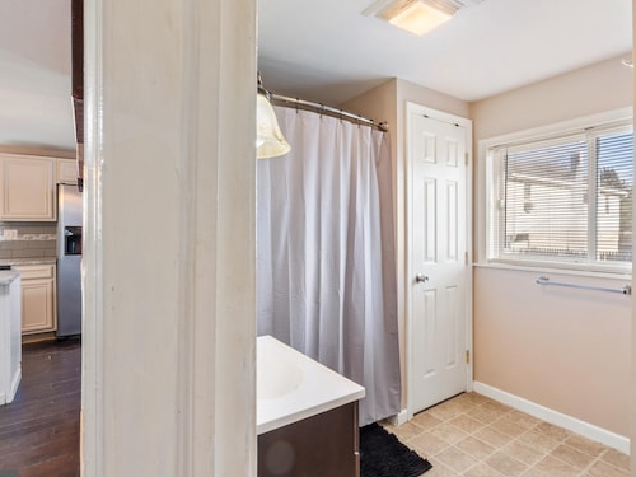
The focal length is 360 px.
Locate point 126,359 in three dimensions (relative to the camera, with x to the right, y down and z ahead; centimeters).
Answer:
(-18, 11, 35)

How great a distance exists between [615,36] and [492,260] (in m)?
1.57

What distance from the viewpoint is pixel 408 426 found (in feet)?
7.77

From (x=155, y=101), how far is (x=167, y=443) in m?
0.33

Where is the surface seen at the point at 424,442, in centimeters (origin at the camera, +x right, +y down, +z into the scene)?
(65, 124, 219)

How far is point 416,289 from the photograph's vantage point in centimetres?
248

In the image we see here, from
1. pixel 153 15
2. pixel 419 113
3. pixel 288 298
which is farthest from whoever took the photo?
pixel 419 113

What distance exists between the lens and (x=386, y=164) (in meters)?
2.44

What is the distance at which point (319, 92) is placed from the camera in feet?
8.65

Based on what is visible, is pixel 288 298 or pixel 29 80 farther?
pixel 29 80

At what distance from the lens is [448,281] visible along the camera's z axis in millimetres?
2658

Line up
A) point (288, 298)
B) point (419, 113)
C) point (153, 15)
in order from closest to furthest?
point (153, 15) < point (288, 298) < point (419, 113)

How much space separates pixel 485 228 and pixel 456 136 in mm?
744

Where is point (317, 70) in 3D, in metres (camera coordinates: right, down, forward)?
(0.00, -1.08, 2.26)

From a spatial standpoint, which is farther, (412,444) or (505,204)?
(505,204)

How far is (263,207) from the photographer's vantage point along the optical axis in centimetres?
201

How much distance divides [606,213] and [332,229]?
1.69 metres

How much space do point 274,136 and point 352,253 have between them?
1273 mm

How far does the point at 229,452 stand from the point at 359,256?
1.99m

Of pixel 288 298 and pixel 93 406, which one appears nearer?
pixel 93 406

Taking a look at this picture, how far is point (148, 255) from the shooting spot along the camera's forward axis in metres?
0.35

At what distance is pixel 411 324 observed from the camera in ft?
8.06

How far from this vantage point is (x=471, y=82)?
239 cm
